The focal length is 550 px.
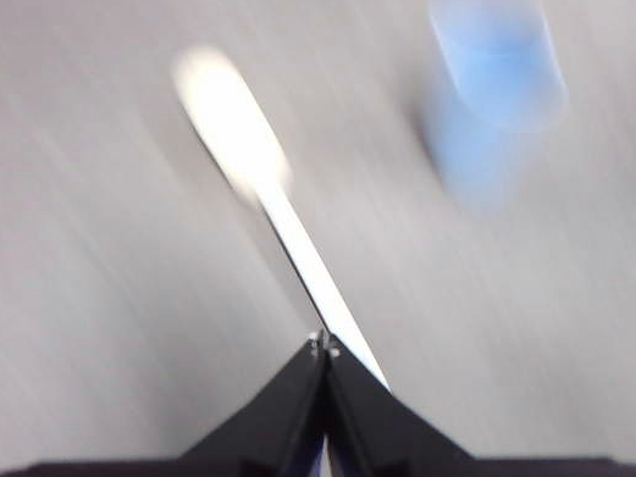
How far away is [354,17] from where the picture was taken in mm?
615

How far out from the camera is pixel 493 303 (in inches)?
16.13

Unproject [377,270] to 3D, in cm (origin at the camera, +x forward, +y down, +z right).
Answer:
(42.4, 2.4, 4.6)

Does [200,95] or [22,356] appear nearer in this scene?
[22,356]

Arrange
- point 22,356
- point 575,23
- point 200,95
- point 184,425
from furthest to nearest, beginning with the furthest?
point 575,23 → point 200,95 → point 22,356 → point 184,425

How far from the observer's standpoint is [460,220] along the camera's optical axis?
454 millimetres

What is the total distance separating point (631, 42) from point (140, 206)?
0.541m

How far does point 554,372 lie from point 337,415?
1.073 feet

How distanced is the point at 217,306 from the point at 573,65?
445 millimetres

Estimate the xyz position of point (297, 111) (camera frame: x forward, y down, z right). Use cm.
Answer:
(53.1, -12.2, -2.0)

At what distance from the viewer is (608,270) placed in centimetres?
42.9

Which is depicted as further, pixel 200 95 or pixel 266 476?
pixel 200 95

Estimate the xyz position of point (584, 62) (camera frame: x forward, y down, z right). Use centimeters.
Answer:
(58.2, -18.4, 27.9)

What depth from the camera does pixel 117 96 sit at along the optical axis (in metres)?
0.534

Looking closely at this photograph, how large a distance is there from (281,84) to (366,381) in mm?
485

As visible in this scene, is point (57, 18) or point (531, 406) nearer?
point (531, 406)

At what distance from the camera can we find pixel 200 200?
1.516 feet

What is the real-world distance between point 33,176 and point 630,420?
0.489 metres

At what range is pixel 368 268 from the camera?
425 millimetres

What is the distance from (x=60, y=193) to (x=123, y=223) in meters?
0.065

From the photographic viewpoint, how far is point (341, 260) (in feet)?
1.407

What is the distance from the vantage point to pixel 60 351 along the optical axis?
1.244 feet

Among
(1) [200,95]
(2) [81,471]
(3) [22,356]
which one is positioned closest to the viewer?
(2) [81,471]
